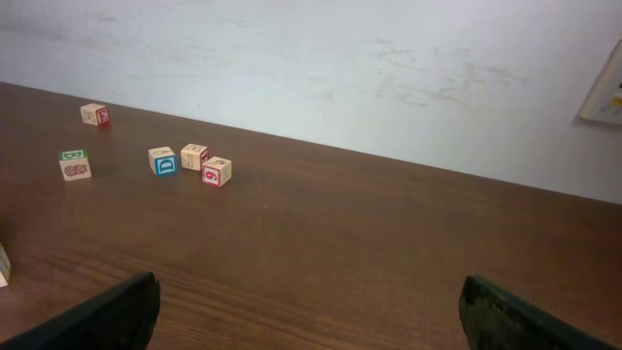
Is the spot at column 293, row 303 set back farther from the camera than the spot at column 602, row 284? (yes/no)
no
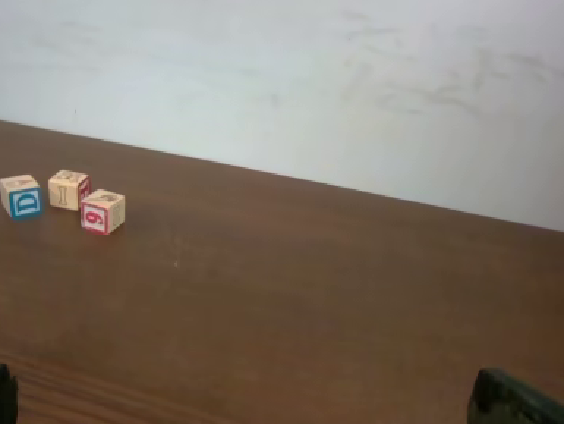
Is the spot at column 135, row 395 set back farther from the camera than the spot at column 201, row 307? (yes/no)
no
